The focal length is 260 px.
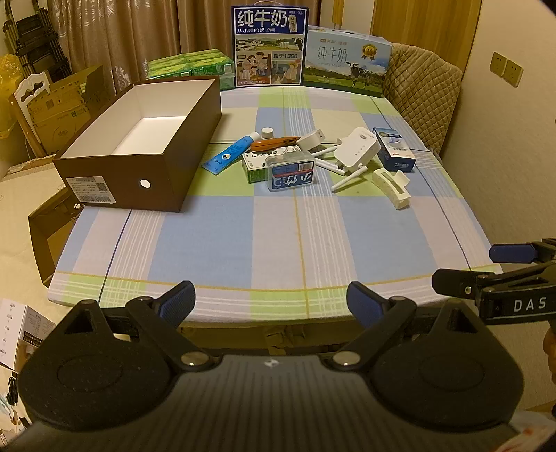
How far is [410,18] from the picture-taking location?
2.079ft

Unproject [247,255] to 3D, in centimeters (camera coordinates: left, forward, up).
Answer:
(3.4, 36.4, -5.0)

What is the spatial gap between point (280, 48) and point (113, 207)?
65.0cm

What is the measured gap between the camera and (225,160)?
0.501 metres

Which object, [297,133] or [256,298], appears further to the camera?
[297,133]

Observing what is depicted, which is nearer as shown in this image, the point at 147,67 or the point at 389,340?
the point at 389,340

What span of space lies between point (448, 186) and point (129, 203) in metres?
0.657

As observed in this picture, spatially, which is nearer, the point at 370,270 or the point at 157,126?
the point at 370,270

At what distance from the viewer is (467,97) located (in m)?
0.796

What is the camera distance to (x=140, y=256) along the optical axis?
0.352 metres

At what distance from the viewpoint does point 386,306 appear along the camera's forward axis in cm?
9.1

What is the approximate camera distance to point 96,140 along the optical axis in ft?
1.485

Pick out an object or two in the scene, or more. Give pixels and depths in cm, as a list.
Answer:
- checked tablecloth (243, 226): 39.9 cm

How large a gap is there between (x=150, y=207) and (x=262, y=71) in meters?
0.582

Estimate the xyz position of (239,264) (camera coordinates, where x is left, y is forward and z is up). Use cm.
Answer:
(4.5, 35.4, -6.1)

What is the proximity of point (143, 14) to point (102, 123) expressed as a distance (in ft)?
4.446

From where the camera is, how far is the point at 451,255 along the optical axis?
366 millimetres

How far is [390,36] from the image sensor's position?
2.311ft
